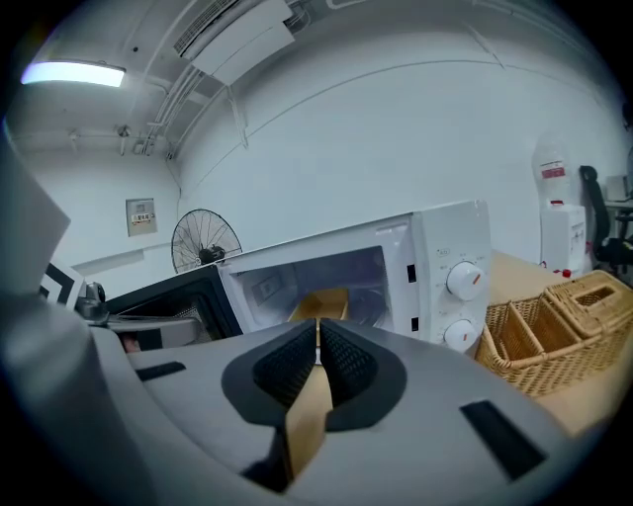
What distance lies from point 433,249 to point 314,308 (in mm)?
309

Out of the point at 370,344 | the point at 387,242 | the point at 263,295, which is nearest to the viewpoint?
the point at 370,344

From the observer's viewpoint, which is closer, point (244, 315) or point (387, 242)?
point (387, 242)

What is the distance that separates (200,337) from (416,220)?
398 millimetres

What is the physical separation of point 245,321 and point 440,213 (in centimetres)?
38.4

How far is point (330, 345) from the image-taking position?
0.092 m

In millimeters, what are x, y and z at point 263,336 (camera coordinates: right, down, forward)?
(-31, 50, 76)

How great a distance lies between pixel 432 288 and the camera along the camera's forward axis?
0.144 meters

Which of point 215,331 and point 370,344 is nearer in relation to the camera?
point 370,344

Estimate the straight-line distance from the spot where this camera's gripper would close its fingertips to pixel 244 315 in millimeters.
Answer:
258

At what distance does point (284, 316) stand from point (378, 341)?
0.413 metres

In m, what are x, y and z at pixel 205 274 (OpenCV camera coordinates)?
(-0.215, 0.046, 0.244)

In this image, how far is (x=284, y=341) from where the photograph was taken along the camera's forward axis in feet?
0.241

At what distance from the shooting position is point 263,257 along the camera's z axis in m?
0.239

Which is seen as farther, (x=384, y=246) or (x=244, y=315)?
(x=244, y=315)

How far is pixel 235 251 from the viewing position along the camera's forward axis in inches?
42.40

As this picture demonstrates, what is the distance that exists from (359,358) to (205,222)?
1.384 meters

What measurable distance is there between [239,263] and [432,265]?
0.297m

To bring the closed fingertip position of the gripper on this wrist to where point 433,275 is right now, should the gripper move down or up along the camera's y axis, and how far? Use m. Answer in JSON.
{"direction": "up", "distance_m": 0.025}

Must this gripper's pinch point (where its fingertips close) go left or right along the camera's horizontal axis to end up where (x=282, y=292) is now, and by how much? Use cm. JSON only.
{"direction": "left", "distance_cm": 11.2}

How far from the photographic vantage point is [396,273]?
0.184 meters

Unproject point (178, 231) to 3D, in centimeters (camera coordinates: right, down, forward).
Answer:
(-126.1, -16.4, 105.8)

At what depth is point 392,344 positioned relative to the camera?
2.59 inches

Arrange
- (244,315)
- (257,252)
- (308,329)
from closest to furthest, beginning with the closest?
(308,329)
(257,252)
(244,315)

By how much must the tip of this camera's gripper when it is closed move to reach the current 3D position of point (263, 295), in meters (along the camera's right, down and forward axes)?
(-0.148, 0.078, 0.294)

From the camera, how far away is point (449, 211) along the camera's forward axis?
4.88 inches

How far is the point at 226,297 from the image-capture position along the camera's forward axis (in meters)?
0.274
